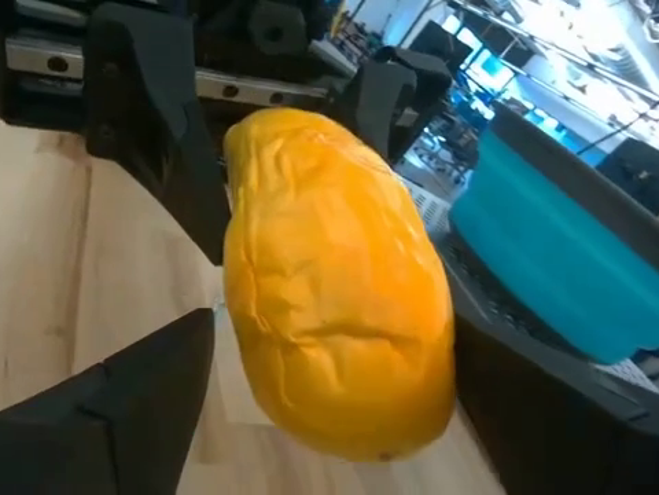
The z-distance from the camera to the surface at (87, 293) is 279 mm.
From the look of it, the surface at (158, 87) is 130 mm from the camera.
The range from the camera to the surface at (588, 281) is 227 mm.
The straight-line distance between the surface at (648, 107) and the surface at (87, 293) is 5280 mm.
The distance from the camera to the surface at (602, 223) exceeds that to the surface at (148, 171) by 65 mm.
The camera sees the surface at (648, 107) at a depth of 4323 mm.
